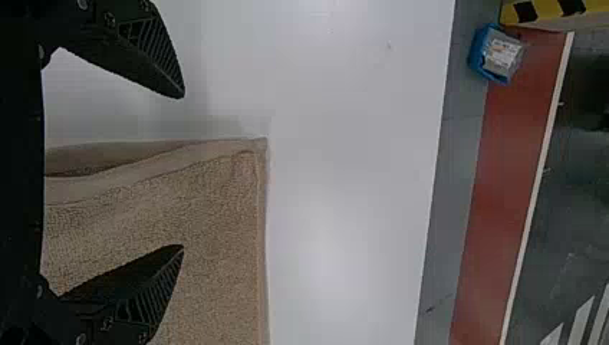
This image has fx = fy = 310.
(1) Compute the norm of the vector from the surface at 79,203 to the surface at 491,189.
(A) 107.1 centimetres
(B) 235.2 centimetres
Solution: B
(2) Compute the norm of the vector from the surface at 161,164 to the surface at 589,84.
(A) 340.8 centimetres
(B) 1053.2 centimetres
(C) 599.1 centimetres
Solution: A
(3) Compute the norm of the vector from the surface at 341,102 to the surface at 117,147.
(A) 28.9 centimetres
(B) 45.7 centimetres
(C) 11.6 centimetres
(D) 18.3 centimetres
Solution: D
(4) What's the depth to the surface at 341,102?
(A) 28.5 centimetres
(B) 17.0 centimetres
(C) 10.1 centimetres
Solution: A
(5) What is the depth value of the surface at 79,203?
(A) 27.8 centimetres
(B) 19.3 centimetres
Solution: B
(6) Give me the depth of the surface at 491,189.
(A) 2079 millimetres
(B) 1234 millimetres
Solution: A
